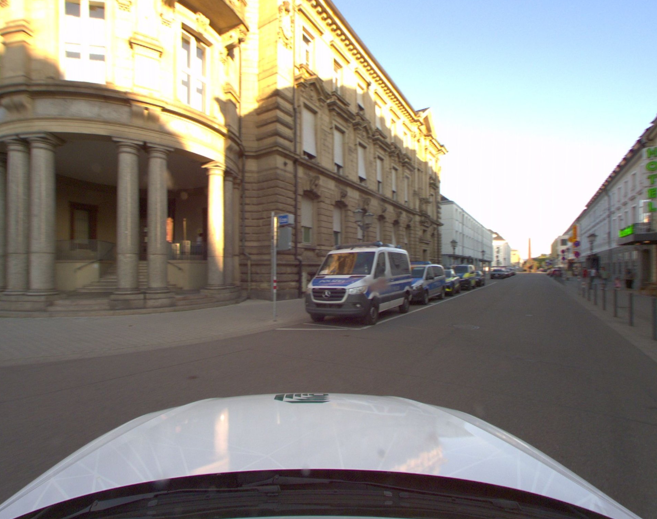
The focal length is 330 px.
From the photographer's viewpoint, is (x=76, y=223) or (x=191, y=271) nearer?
(x=191, y=271)

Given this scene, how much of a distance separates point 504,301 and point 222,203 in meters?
13.9

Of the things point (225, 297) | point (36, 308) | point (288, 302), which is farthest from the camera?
point (288, 302)

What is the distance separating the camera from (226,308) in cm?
1253

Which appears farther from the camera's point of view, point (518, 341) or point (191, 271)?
point (191, 271)

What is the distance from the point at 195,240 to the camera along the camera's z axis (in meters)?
19.6

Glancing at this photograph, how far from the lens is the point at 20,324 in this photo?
8566 millimetres

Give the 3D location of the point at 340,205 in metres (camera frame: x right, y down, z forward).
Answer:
(0.69, -3.61, 22.77)

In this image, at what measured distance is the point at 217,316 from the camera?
10542mm

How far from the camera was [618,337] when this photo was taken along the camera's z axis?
8392mm

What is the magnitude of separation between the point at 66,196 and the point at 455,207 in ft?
161

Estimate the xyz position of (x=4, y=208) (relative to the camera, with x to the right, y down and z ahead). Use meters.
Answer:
(-12.73, -1.99, 11.89)

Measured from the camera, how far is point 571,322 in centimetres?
1043

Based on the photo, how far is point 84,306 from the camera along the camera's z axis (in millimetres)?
10264

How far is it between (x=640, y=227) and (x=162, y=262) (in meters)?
34.2

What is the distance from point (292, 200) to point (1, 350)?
1286 cm

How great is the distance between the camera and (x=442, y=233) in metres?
45.6

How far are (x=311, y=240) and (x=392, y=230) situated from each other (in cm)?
1222

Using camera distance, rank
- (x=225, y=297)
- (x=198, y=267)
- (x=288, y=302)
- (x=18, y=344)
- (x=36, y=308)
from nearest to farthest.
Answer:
(x=18, y=344) < (x=36, y=308) < (x=225, y=297) < (x=288, y=302) < (x=198, y=267)

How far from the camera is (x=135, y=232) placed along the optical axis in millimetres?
10957

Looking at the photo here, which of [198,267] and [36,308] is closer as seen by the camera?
[36,308]

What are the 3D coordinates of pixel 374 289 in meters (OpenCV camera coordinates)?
(1.25, 0.83, 9.56)

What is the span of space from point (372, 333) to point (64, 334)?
761 cm
